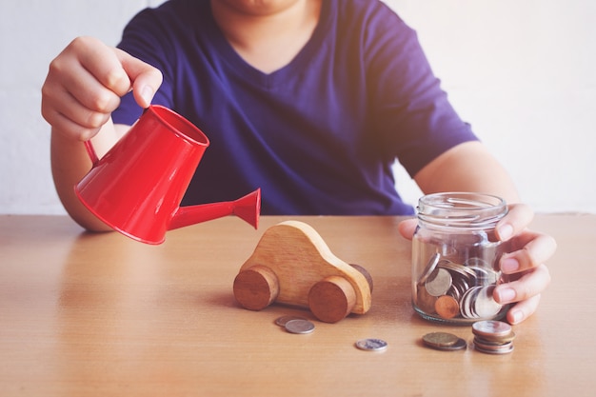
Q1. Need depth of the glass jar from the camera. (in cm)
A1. About 68.4 centimetres

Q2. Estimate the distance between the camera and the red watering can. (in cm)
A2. About 68.0 centimetres

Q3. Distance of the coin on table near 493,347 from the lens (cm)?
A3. About 62.8 centimetres

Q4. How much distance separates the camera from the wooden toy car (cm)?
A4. About 70.3 centimetres

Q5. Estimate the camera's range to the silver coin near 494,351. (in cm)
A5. About 62.8 centimetres

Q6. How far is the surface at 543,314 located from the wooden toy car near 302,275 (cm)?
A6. About 16.3 centimetres

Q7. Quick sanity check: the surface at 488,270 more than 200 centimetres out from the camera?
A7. No

